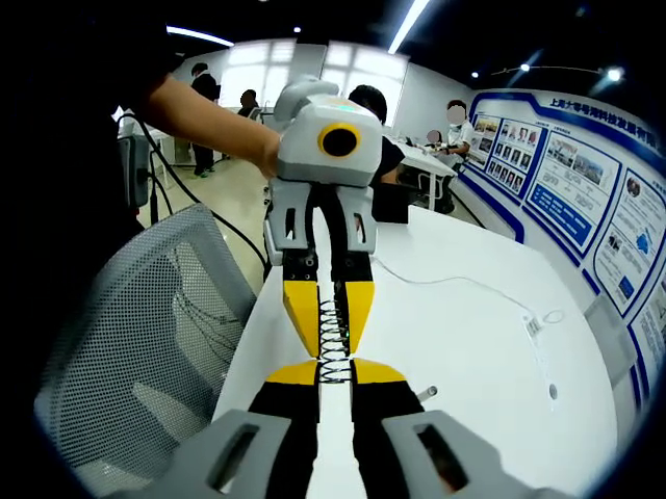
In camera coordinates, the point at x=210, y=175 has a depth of 267 cm.
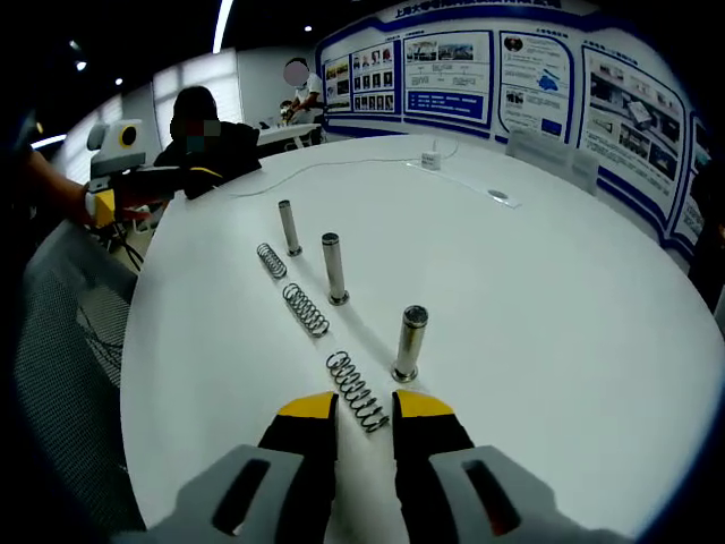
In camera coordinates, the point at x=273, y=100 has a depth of 322 cm.
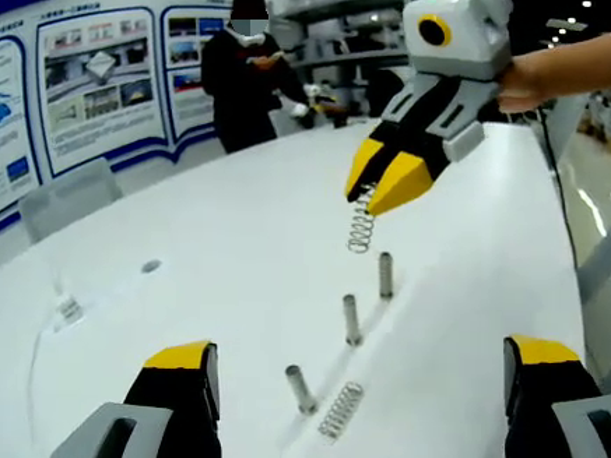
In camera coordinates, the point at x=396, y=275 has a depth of 36 cm.
